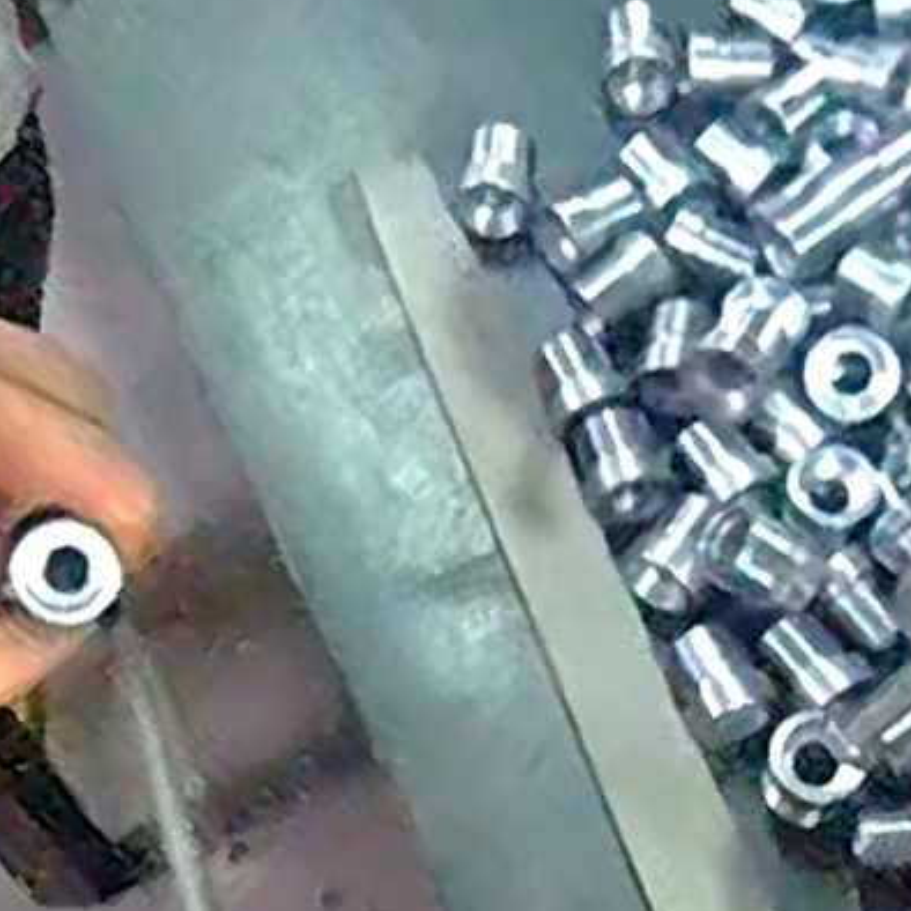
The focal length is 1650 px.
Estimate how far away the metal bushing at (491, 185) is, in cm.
42.0
